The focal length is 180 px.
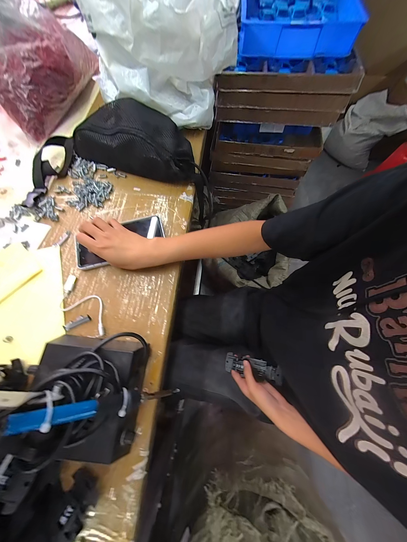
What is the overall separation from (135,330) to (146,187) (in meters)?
0.30

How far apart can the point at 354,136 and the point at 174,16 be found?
159.0 centimetres

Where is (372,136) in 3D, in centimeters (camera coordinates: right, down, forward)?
(119.2, -94.5, 129.8)

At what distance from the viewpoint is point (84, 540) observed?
227 mm

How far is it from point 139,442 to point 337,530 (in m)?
0.61

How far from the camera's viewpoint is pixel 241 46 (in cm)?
67.9

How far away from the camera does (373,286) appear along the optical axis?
0.23m

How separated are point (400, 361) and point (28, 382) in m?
0.48

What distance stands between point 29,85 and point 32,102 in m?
0.03

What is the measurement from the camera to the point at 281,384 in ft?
1.33

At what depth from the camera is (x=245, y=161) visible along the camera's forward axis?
0.89 meters

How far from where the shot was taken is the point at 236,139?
836 mm

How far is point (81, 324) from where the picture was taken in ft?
1.01

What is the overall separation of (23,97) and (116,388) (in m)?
0.62

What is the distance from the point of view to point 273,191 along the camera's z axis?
1013mm

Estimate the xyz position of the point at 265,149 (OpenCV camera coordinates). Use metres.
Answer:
(0.277, -0.541, 0.819)

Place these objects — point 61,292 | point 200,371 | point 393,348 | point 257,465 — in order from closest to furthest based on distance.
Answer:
point 393,348 < point 61,292 < point 200,371 < point 257,465

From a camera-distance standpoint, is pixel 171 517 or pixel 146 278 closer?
pixel 146 278

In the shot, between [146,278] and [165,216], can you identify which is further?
[165,216]

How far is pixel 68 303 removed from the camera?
0.32m

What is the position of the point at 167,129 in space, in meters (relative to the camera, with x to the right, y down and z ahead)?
(-0.077, -0.303, 0.395)

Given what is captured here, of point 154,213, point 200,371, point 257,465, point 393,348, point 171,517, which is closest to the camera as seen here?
point 393,348

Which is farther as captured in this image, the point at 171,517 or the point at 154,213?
the point at 171,517
